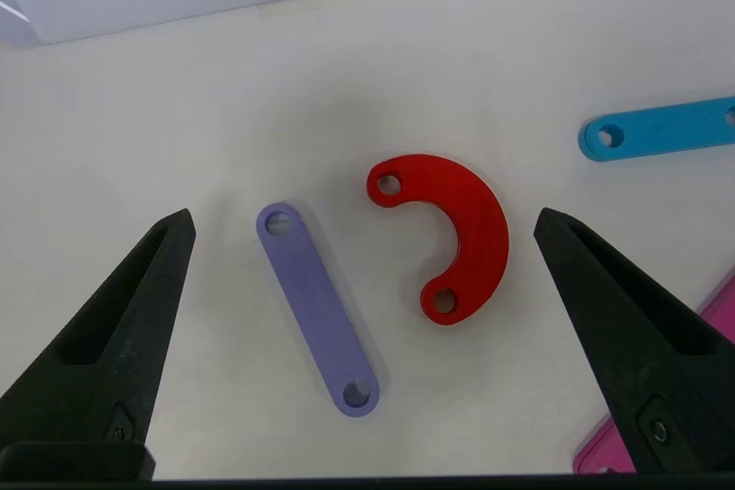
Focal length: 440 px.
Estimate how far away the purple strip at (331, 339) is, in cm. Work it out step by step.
Real span ≈ 8.8 cm
Edge pixels: (270, 204), (366, 414)
Apparent span = √((366 − 270)² + (414 − 204)²) = 231 px
Depth = focal length × real span / apparent span = 440 × 8.8 / 231 = 16.8 cm
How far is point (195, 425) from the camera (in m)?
0.171
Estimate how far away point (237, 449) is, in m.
0.169
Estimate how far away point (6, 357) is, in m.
0.177
